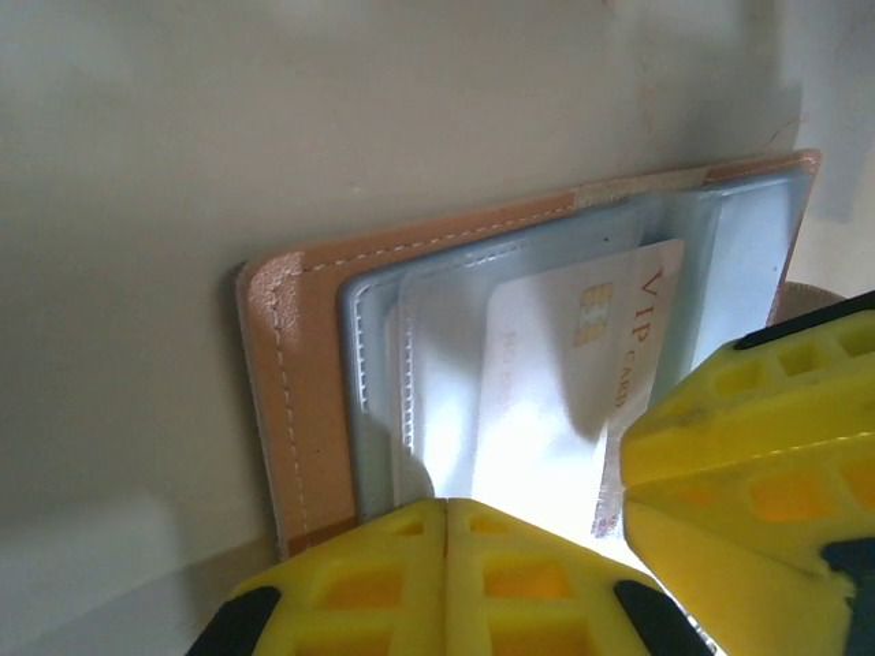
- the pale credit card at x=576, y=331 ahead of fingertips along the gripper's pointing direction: 2cm
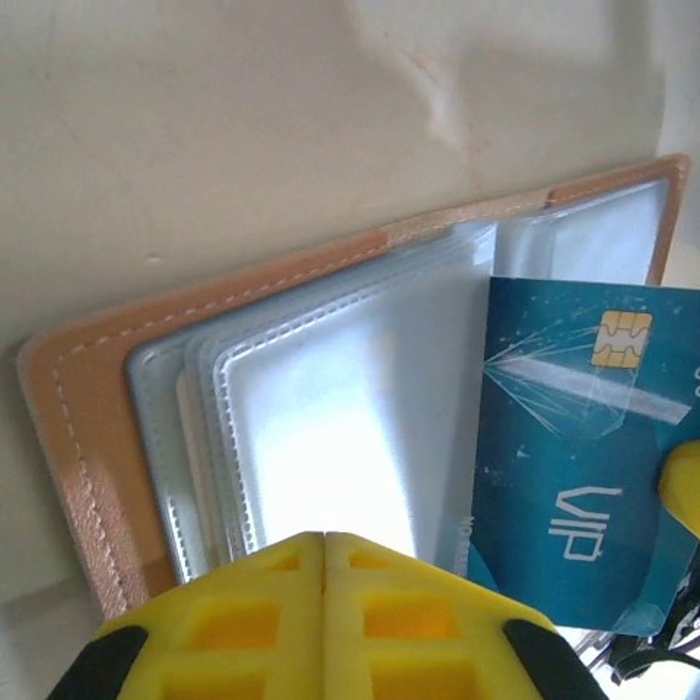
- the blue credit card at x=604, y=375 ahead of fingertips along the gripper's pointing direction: 3cm
